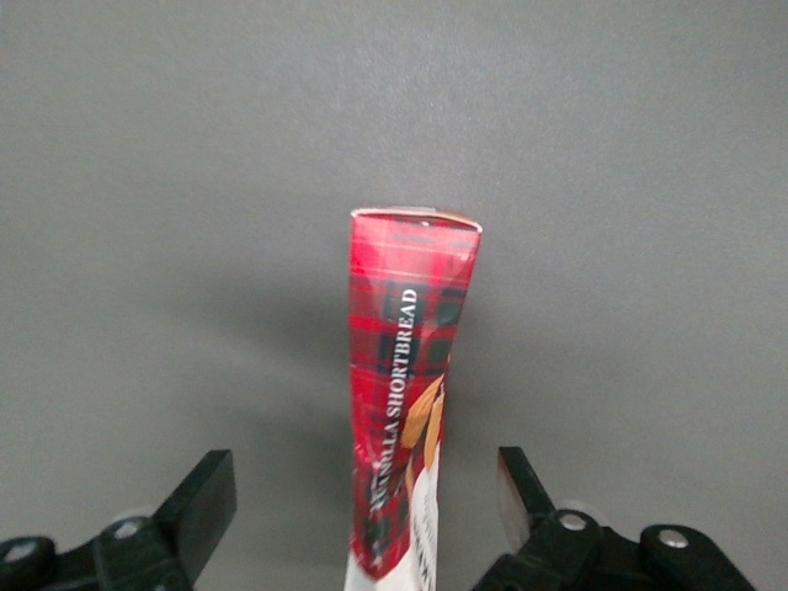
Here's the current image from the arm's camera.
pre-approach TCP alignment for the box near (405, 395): right 15 mm, up 22 mm
